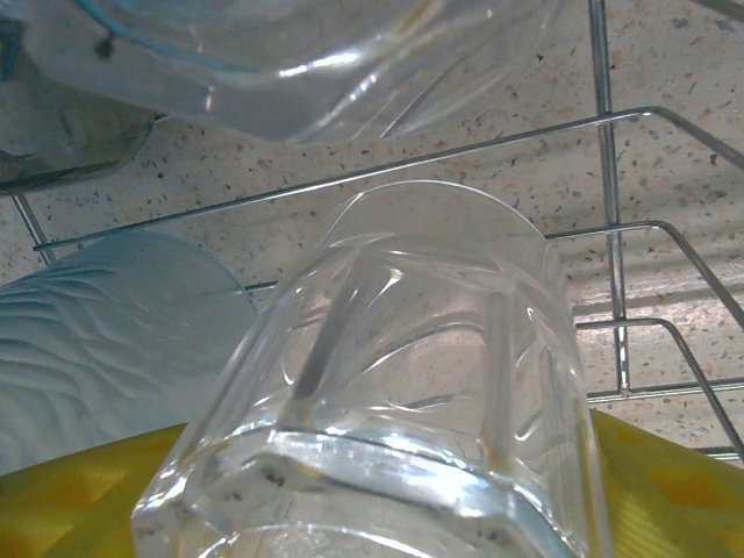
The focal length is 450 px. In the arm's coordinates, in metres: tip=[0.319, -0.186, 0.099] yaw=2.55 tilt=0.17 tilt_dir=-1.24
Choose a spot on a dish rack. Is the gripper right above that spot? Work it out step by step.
Dish rack: at (621, 326)
Where the gripper would land: (410, 285)
Offset right in the image ≈ 0.079 m
Offset up in the image ≈ -0.011 m
Image right, in the arm's axes = (cos(yaw), sin(yaw)) = (cos(2.55), sin(2.55)) = (-0.830, 0.558)
Image up, in the arm's axes = (-sin(yaw), cos(yaw)) = (-0.558, -0.830)
Move = offset right · image right + offset up · image up = 0.079 · (-0.830, 0.558) + (-0.011) · (-0.558, -0.830) = (-0.059, 0.053) m
New position = tip + move = (0.319, -0.186) + (-0.059, 0.053) = (0.260, -0.133) m
Length of the move = √((-0.059)² + 0.053²) = 0.079 m
Lined up (within 0.02 m)? 0.079 ≥ 0.02, so no
